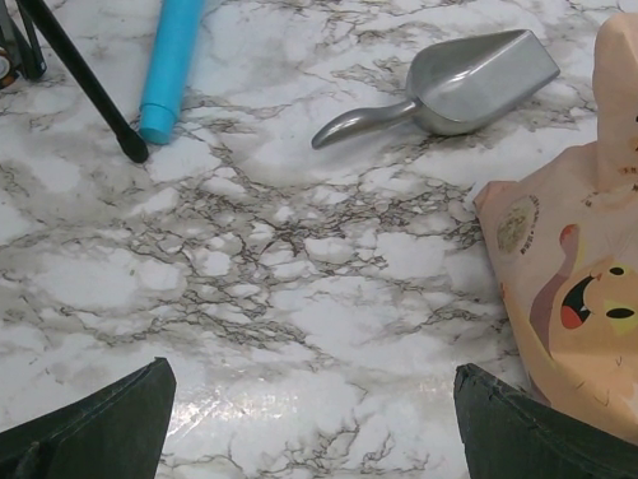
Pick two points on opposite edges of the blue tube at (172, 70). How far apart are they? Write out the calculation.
True span ≈ 2.8 cm
Edges: (151, 65), (186, 73)
Apparent span = √((186 - 151)² + (73 - 65)²) = 36 px
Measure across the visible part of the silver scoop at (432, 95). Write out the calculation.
True span ≈ 7.1 cm
Edges: (424, 50), (440, 133)
Apparent span = √((440 - 424)² + (133 - 50)²) = 85 px
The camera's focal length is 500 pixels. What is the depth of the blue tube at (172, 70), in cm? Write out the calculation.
Depth = focal length × true span / apparent span = 500 × 2.8 / 36 = 38.9 cm
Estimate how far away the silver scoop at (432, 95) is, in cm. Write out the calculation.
Depth = focal length × true span / apparent span = 500 × 7.1 / 85 = 41.8 cm
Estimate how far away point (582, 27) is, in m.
0.488
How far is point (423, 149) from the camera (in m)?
0.438
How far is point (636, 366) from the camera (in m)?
0.291
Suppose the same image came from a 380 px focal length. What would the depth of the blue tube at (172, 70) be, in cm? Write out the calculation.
Depth = focal length × true span / apparent span = 380 × 2.8 / 36 = 29.6 cm
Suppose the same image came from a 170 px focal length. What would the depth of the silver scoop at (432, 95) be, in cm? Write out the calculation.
Depth = focal length × true span / apparent span = 170 × 7.1 / 85 = 14.2 cm
